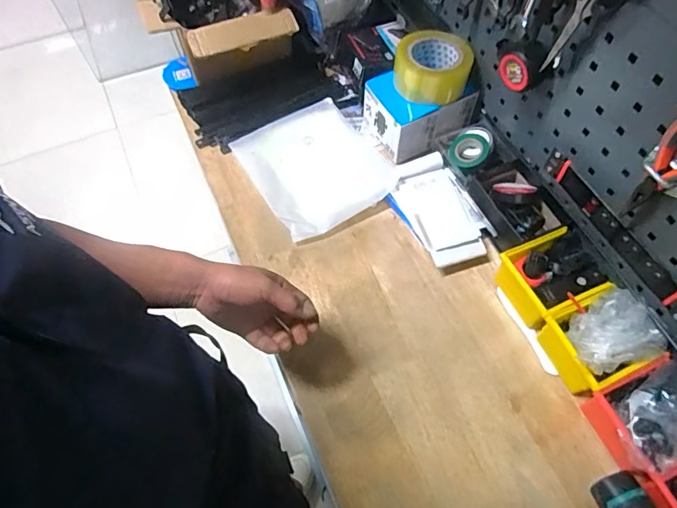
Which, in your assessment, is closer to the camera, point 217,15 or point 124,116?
point 217,15

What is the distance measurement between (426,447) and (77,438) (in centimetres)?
45.4

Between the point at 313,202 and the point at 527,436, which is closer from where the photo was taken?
the point at 527,436

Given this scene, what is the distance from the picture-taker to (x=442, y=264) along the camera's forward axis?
692mm

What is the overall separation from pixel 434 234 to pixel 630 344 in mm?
291

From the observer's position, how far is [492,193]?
71.0 centimetres

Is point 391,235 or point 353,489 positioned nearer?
point 353,489

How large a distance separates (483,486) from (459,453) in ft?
0.145

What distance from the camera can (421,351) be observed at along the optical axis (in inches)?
25.76

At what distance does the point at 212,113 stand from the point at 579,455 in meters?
0.791

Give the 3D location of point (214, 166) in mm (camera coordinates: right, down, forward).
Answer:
(-215, -152, 809)

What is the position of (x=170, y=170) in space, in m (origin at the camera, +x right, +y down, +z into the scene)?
(-0.724, -0.360, 2.003)

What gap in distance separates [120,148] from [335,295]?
5.414 feet

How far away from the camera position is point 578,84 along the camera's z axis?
0.581m

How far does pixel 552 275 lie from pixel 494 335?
0.119 m

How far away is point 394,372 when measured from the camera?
63.8 cm

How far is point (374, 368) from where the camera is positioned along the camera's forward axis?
64.0 cm

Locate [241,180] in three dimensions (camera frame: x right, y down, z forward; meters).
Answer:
(-0.167, -0.126, 0.798)

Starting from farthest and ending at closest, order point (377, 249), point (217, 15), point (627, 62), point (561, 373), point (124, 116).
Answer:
point (124, 116) > point (217, 15) > point (377, 249) > point (561, 373) > point (627, 62)

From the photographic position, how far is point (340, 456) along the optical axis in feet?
1.935

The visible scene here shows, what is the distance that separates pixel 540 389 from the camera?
0.623 m

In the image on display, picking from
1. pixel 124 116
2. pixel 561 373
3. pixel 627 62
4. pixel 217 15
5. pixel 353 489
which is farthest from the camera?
pixel 124 116

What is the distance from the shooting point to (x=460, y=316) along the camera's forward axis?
67.9cm
